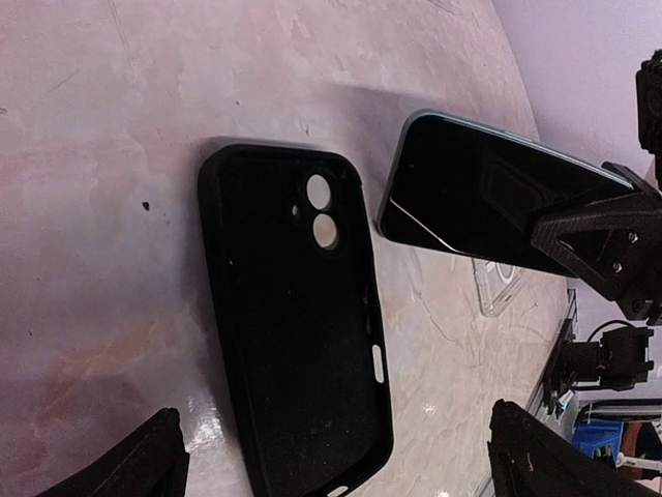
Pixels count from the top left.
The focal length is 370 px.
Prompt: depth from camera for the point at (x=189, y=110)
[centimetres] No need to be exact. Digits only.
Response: 12

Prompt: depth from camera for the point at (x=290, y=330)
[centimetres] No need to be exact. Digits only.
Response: 14

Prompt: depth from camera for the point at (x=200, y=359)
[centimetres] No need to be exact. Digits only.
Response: 12

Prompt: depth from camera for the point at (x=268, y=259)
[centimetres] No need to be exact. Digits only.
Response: 14

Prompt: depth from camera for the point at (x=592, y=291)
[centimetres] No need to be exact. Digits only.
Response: 61

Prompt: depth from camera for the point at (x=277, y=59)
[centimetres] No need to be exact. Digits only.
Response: 15

